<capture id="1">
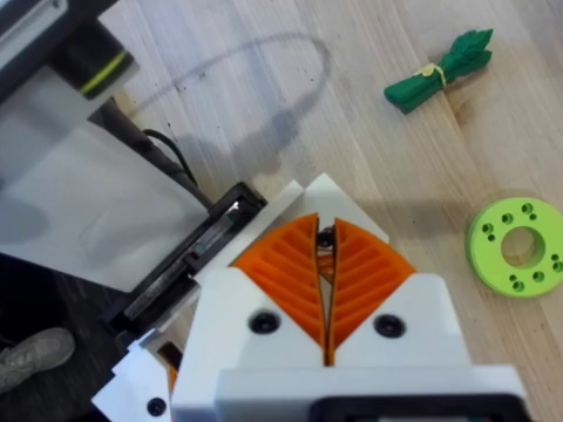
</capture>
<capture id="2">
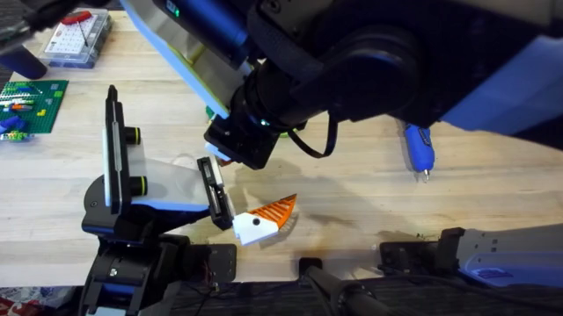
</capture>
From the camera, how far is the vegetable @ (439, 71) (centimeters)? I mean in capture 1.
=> 37.4
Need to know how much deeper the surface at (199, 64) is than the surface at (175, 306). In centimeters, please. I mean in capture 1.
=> 17.6
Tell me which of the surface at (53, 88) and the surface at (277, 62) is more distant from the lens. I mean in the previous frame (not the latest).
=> surface at (277, 62)
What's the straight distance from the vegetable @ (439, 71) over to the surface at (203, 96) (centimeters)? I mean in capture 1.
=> 22.1
